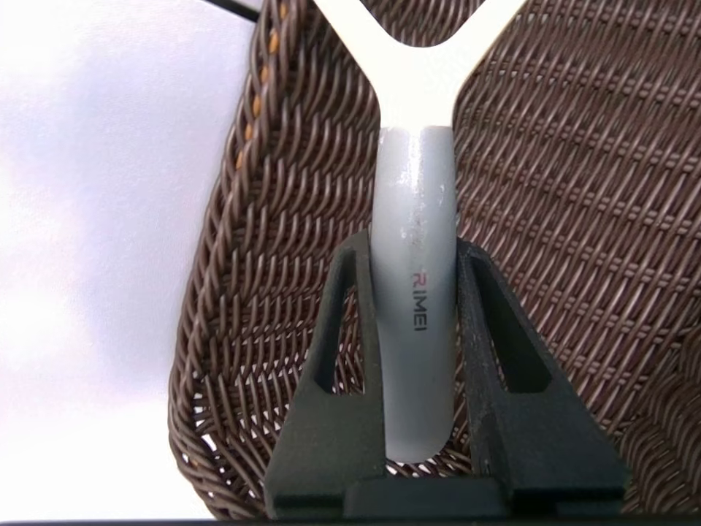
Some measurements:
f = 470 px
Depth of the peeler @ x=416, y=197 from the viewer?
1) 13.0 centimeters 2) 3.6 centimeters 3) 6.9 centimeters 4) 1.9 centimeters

1

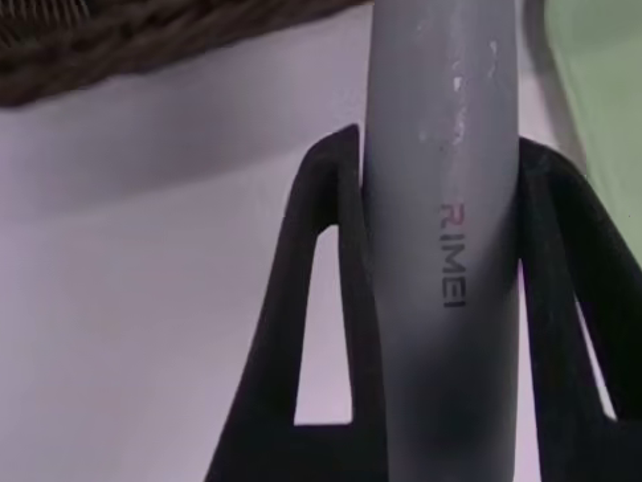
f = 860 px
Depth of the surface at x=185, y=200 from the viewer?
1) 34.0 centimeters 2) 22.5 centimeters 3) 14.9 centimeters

1

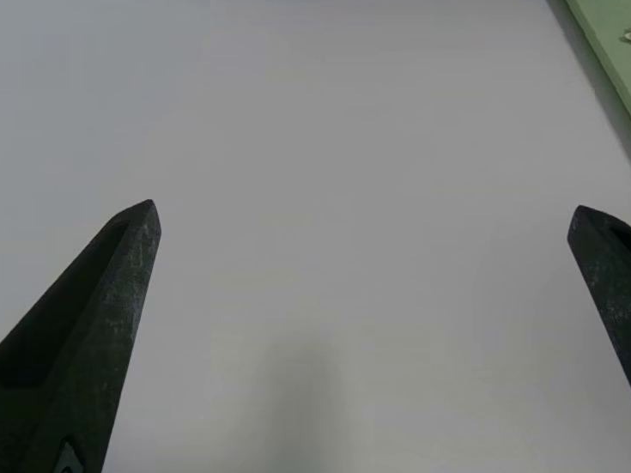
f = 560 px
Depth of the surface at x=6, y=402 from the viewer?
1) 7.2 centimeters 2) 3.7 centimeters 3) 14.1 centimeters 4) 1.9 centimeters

1

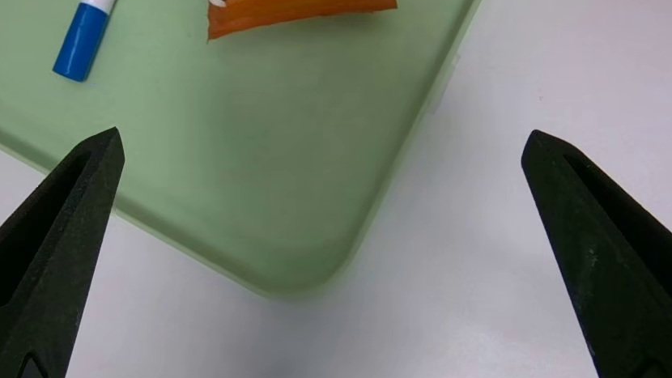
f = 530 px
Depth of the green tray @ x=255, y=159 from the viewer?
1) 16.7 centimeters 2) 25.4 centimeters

2

